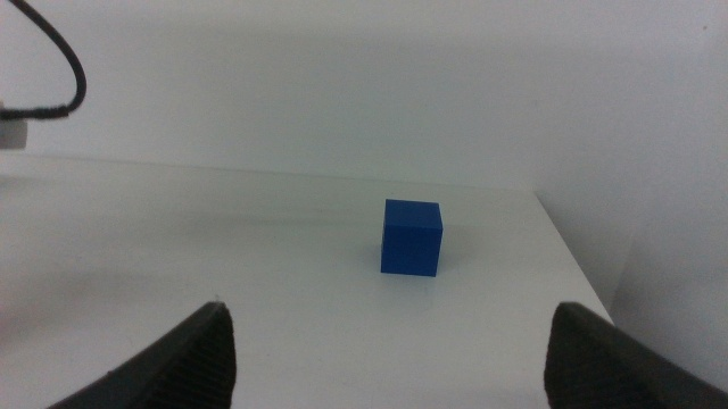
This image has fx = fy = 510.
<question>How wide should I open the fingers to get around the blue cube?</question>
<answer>49 millimetres.</answer>
